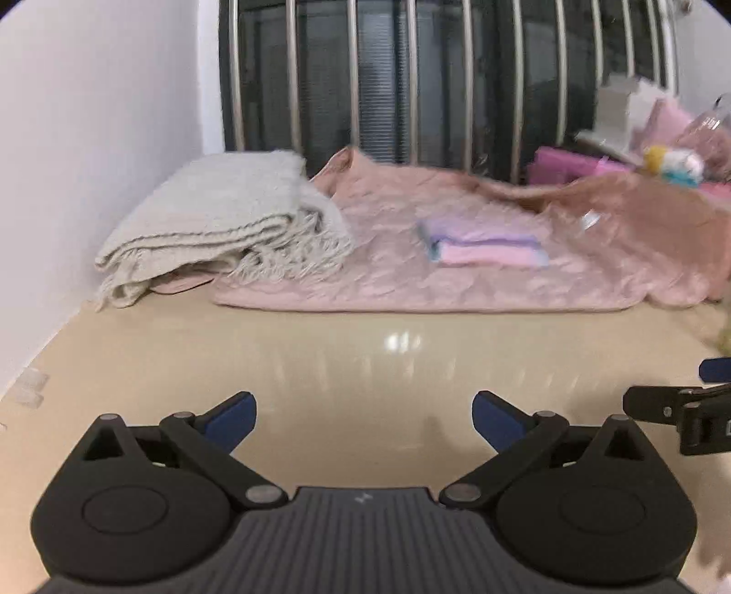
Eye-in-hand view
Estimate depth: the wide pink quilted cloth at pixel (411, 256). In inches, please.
Depth: 16.2 in.
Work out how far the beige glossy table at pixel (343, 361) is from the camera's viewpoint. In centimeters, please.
Its depth is about 25.9 cm.
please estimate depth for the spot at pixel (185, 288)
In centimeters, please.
About 37.5 cm from the camera.
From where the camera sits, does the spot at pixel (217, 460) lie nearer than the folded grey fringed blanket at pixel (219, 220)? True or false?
true
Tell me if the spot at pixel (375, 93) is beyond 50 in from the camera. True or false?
false
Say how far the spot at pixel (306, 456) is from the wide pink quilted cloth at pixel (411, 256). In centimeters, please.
Approximately 28.7 cm.
